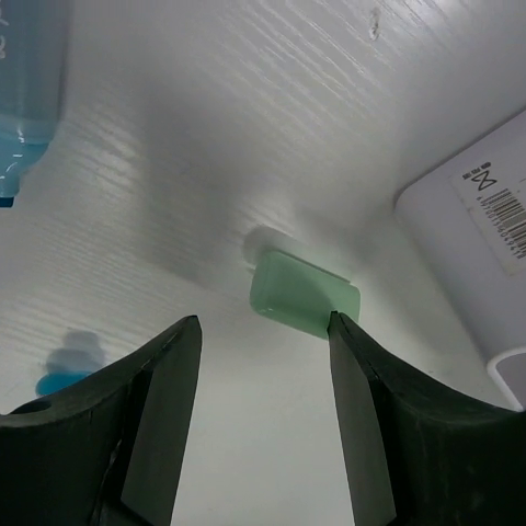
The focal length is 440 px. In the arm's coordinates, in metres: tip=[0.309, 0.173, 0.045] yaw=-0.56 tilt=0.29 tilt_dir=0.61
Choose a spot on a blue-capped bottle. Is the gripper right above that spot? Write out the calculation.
Blue-capped bottle: at (6, 44)
Going straight down, the gripper lands at: (263, 317)
Error right in the picture ≈ -0.054 m
Error up in the picture ≈ 0.089 m
Picture right, in the arm's axes = (cos(yaw), sin(yaw)) = (cos(-0.56), sin(-0.56)) = (0.847, -0.531)
Picture up, in the arm's axes = (-sin(yaw), cos(yaw)) = (0.531, 0.847)
Move = error right · picture right + error up · picture up = -0.054 · (0.847, -0.531) + 0.089 · (0.531, 0.847) = (0.002, 0.104) m
New position = tip + move = (0.309, 0.173) + (0.002, 0.104) = (0.311, 0.277) m
Distance to move = √(0.002² + 0.104²) = 0.104 m
Lined up (within 0.02 m)? 0.104 ≥ 0.02, so no
